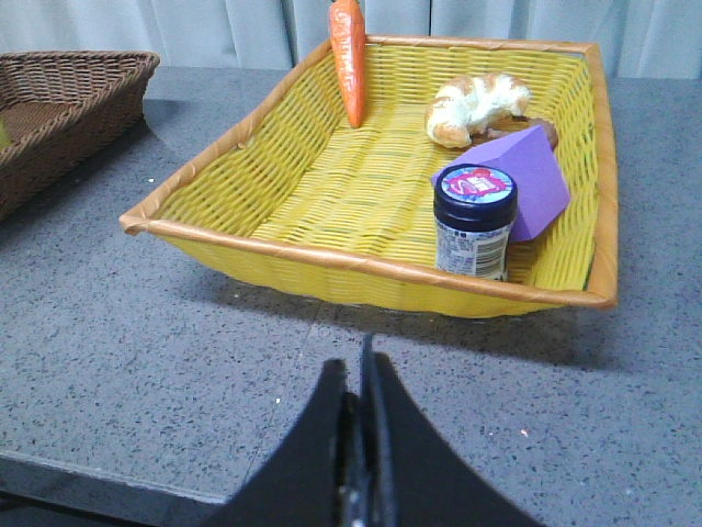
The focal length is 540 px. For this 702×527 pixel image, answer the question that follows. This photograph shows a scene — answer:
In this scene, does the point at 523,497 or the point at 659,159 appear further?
the point at 659,159

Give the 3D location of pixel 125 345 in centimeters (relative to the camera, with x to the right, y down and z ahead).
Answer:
(-14.2, 6.1, 34.8)

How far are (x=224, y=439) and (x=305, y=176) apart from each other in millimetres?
273

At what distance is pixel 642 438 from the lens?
27.6 cm

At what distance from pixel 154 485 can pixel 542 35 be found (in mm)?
663

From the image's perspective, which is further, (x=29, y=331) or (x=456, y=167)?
(x=29, y=331)

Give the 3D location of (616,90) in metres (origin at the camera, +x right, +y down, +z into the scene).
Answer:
(0.322, -0.191, 0.651)

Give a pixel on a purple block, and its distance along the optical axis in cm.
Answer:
(527,181), 35.3 cm

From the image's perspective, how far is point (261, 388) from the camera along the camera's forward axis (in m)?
0.314

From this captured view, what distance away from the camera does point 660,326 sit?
13.30 inches

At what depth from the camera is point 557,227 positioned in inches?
14.87

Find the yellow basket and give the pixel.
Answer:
[330, 198]

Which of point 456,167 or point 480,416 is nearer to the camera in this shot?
point 480,416

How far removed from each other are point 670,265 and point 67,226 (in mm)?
476

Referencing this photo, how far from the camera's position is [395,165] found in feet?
1.673

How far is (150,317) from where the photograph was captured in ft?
1.206

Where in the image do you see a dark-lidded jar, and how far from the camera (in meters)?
[474,220], 0.304 meters

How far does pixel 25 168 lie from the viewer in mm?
469

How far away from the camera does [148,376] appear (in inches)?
12.83

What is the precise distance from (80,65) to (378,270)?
55.0 centimetres

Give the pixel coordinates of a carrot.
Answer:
(349, 56)
